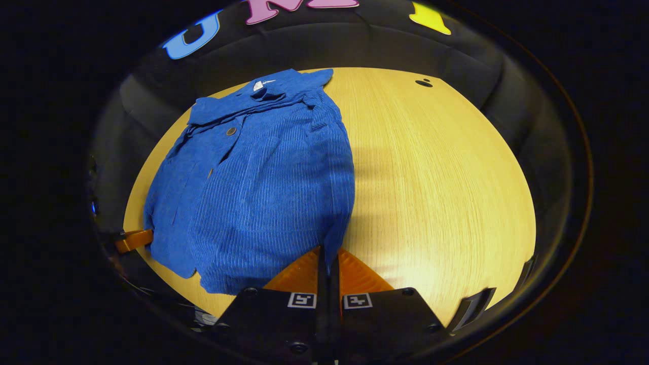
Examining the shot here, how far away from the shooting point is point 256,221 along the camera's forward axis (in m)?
0.16

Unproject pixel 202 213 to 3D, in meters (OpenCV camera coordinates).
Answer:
(-0.151, 0.037, 0.154)

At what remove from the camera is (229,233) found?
15.0 centimetres

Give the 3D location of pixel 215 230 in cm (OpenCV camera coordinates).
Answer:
(-12.8, 5.8, 14.9)

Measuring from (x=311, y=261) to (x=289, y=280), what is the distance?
1.15 inches

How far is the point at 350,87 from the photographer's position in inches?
11.74

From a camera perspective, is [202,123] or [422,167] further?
[202,123]

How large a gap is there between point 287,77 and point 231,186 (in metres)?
0.40

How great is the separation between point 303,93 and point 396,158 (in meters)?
0.23

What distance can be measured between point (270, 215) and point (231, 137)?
18.3 centimetres

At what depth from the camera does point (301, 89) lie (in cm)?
28.4

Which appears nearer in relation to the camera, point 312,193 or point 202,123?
point 312,193

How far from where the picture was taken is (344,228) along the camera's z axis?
5.69 inches

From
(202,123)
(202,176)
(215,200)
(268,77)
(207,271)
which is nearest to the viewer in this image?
(207,271)

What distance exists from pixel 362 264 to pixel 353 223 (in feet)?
0.17

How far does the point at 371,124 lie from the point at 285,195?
0.561 ft

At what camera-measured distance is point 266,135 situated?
0.22 meters

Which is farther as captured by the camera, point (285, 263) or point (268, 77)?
point (268, 77)

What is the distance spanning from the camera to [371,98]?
265 mm

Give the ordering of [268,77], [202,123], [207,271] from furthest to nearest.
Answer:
1. [268,77]
2. [202,123]
3. [207,271]

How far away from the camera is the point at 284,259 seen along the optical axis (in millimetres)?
138

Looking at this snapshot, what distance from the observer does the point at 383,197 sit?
0.16 meters

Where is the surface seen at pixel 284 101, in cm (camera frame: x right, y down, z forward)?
(-7.8, -18.5, 26.4)
